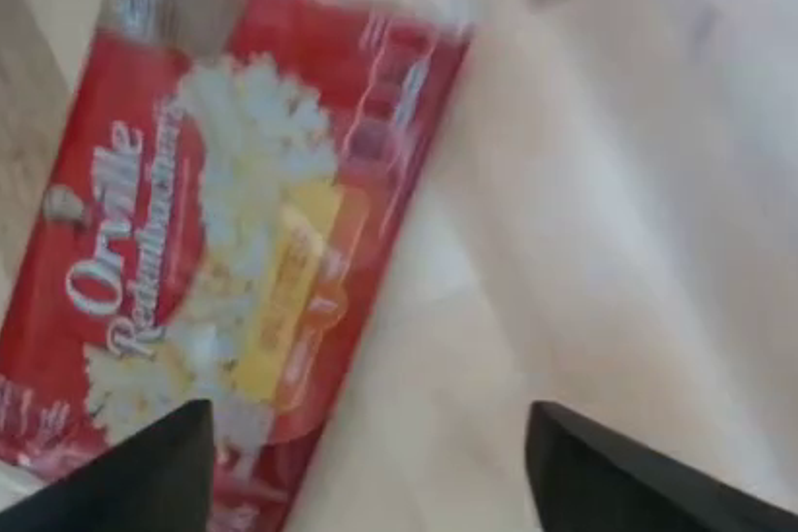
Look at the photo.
Measured against the claw, the popcorn bag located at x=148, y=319 lies left.
The approach-axis offset between the TCP and the popcorn bag is 71 millimeters.
